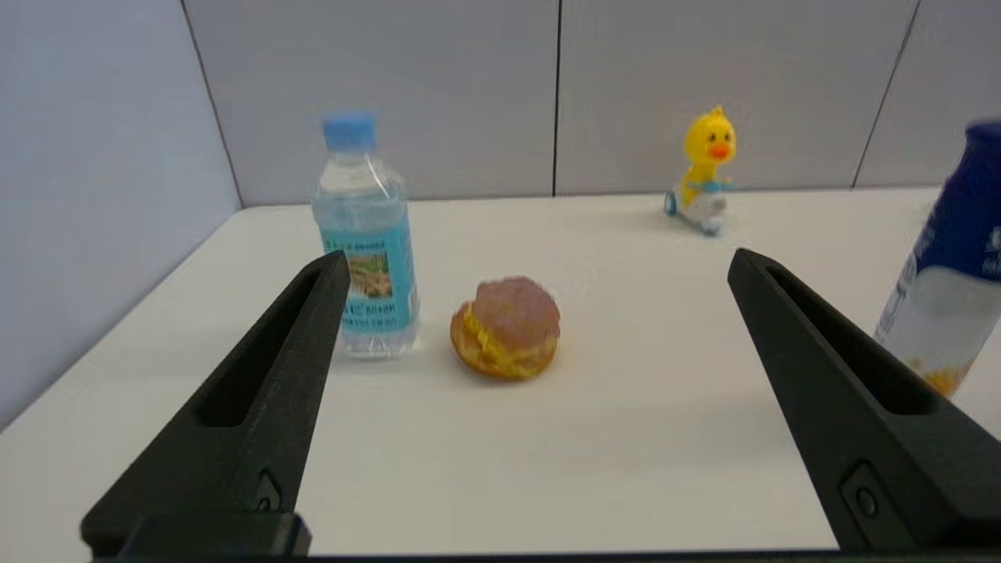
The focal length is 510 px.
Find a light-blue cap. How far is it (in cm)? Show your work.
Location: (349, 127)
Endpoints: (324, 132), (374, 132)
Span in the image = 374 − 324 = 50 px
Actual span ≈ 3.0 cm
Depth = focal length × actual span / span in the image = 510 × 3.0 / 50 = 30.6 cm
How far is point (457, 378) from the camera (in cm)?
36.2
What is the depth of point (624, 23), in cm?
56.0
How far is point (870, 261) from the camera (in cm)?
49.6
